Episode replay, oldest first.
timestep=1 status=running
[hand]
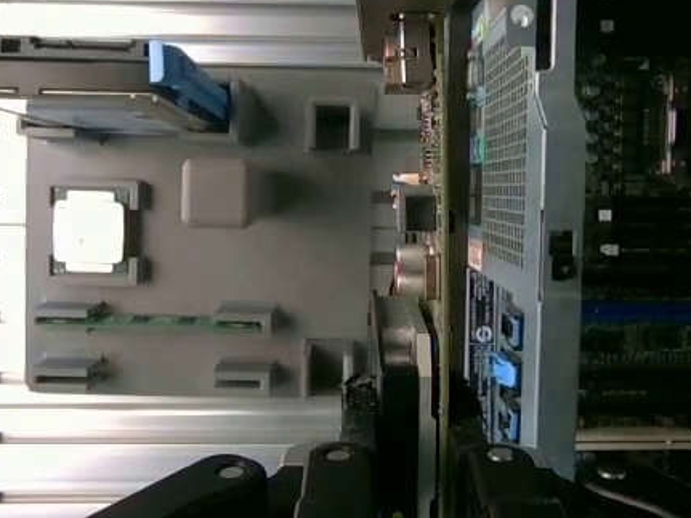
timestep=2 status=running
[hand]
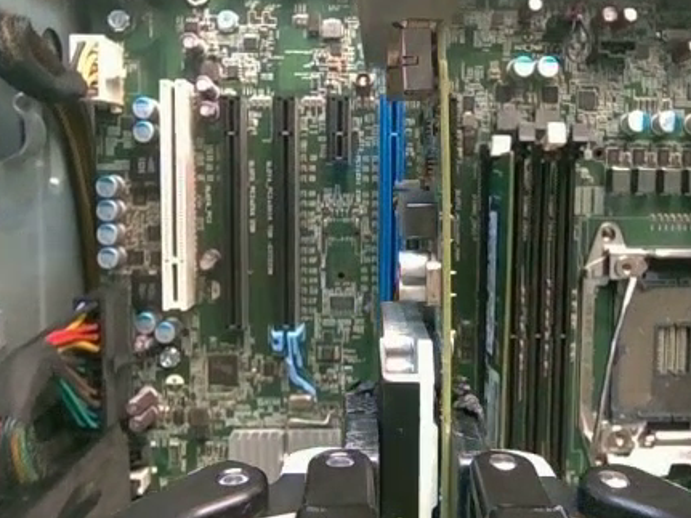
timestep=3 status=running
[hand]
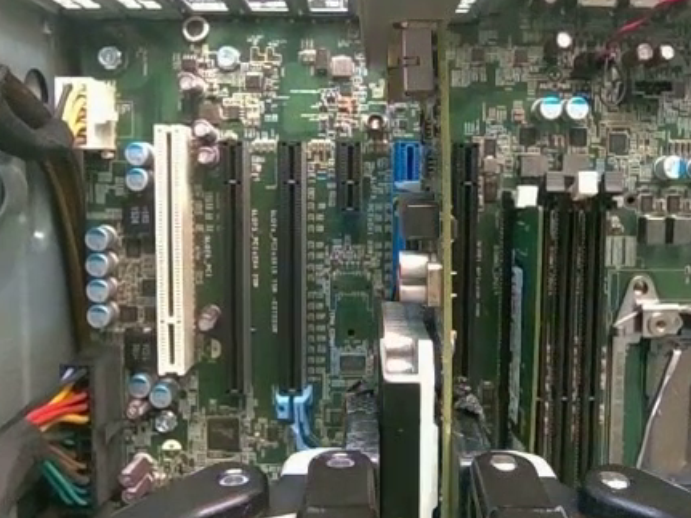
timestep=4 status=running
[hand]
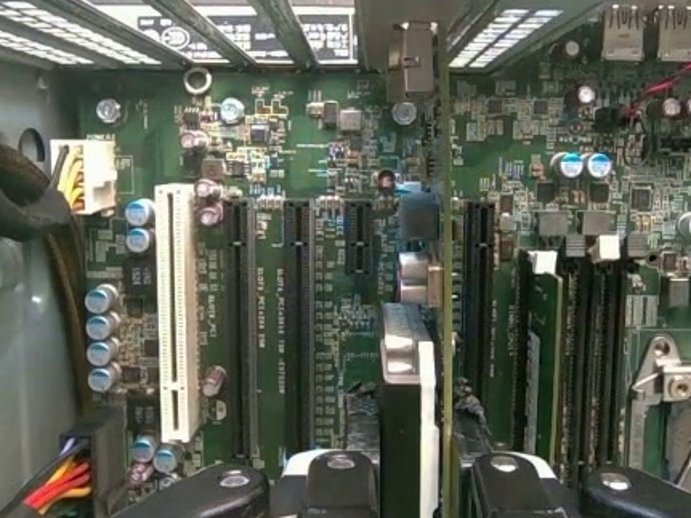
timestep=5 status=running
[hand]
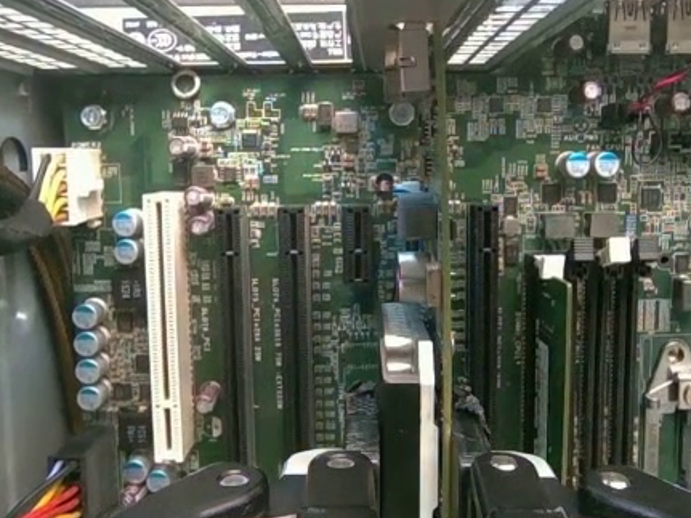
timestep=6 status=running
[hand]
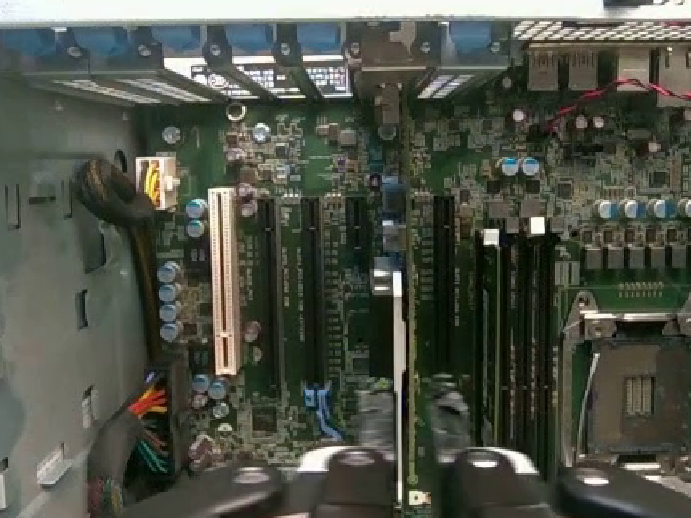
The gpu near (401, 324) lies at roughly 23.0cm from the camera.
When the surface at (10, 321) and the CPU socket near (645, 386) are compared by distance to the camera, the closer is the surface at (10, 321).
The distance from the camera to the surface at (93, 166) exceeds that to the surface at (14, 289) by 3.9cm.
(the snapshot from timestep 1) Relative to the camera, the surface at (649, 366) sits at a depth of 39.9cm.
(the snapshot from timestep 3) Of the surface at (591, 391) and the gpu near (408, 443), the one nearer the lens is the gpu near (408, 443).
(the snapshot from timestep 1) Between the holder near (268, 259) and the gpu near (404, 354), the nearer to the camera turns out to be the gpu.
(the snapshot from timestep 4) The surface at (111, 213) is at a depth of 21.8cm.
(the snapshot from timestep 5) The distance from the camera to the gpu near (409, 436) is 13.1cm.
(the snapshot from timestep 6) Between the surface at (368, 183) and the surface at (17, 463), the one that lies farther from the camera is the surface at (368, 183).
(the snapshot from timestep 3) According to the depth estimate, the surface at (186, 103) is 22.5cm from the camera.
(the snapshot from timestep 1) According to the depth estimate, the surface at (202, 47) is 40.2cm from the camera.
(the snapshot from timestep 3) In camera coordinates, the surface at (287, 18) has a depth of 21.9cm.
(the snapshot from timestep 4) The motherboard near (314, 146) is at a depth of 21.5cm.
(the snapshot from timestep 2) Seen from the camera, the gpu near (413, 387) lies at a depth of 12.4cm.
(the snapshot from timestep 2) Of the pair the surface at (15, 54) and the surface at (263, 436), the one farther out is the surface at (263, 436).
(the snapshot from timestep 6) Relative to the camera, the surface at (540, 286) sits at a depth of 29.6cm.
